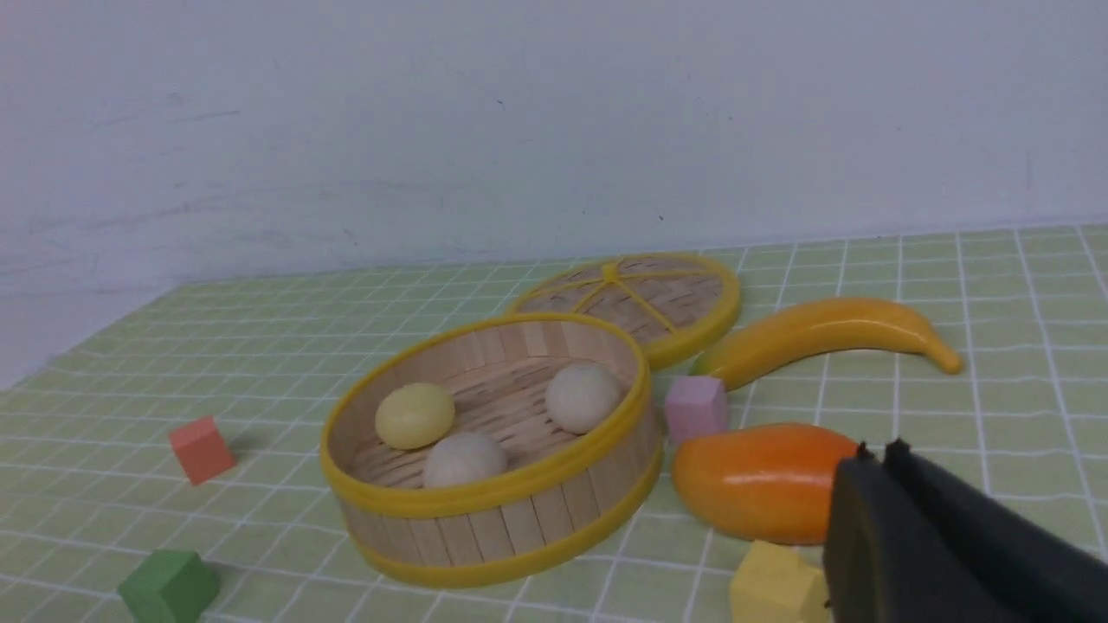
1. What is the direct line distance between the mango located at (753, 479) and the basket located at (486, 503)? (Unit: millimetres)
148 mm or so.
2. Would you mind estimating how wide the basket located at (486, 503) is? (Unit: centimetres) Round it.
Just about 20 cm.
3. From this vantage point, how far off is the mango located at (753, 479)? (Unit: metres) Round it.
It's roughly 0.43 m from the lens.
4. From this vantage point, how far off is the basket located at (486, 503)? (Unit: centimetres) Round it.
Around 44 cm.
